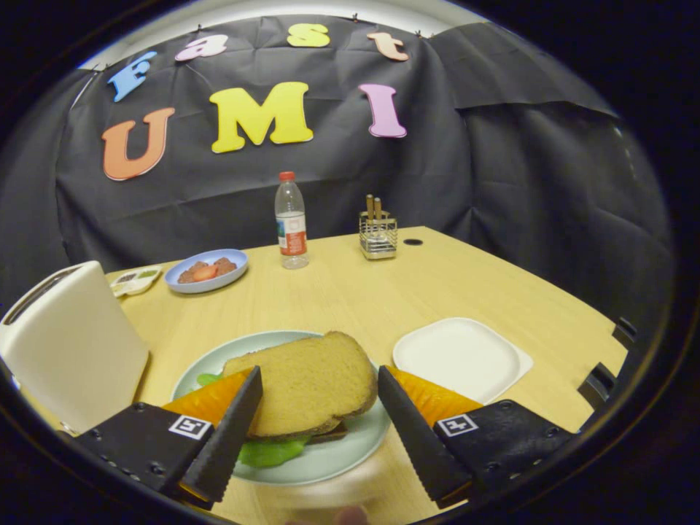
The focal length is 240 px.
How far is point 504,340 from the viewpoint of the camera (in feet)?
0.75

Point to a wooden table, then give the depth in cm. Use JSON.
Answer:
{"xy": [364, 291], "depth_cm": 40.8}

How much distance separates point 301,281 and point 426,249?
1.123 feet

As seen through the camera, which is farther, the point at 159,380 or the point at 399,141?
the point at 399,141

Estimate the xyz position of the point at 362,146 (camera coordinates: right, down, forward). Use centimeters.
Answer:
(5.9, -50.7, 79.2)

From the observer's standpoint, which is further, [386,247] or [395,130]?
[395,130]

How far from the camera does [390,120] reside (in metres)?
0.77

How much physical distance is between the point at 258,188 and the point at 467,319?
29.46 inches

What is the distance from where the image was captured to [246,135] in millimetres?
642

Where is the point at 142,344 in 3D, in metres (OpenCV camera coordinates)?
(-0.265, 0.123, 0.194)

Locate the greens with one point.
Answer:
[270,452]

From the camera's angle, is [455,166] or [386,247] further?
[455,166]

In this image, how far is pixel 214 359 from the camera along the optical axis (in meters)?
0.21

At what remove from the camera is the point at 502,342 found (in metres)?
0.23

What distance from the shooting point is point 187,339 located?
0.26 m

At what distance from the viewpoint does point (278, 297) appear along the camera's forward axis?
394mm

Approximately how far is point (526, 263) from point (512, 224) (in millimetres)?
188

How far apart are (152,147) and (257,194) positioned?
489 mm

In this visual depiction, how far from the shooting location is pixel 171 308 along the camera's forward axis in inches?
13.43

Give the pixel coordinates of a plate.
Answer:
[327, 459]
